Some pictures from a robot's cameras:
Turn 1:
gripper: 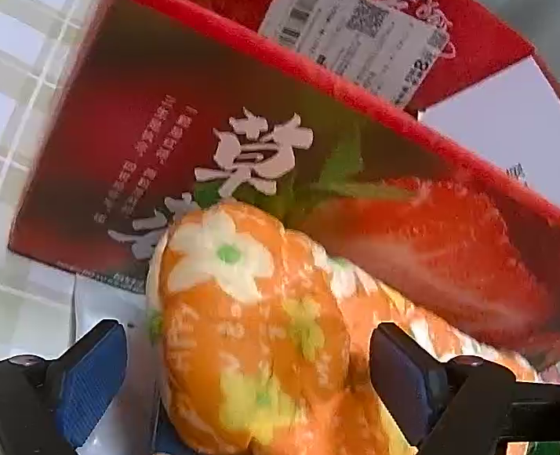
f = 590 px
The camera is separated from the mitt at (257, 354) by 5.6 in.
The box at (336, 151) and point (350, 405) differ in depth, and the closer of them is point (350, 405).
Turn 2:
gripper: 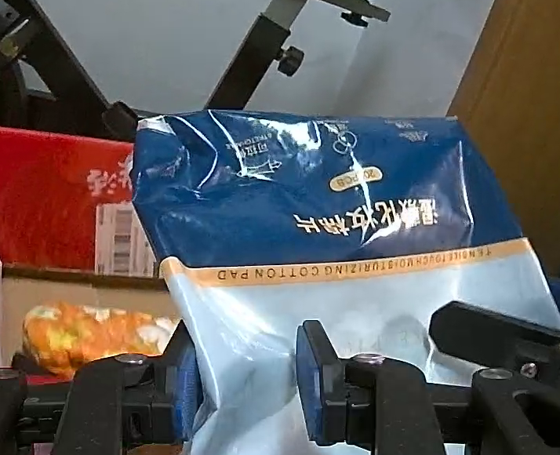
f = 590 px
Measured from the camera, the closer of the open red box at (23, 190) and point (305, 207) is point (305, 207).
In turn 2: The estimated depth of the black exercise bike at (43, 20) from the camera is 36.5 in.
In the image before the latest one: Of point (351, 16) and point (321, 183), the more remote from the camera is point (351, 16).
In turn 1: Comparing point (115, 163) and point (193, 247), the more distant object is point (115, 163).
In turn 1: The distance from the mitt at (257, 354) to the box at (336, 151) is 2.8 in.
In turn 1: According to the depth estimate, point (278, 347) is 5.8 in from the camera.
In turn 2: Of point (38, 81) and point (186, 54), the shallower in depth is point (38, 81).
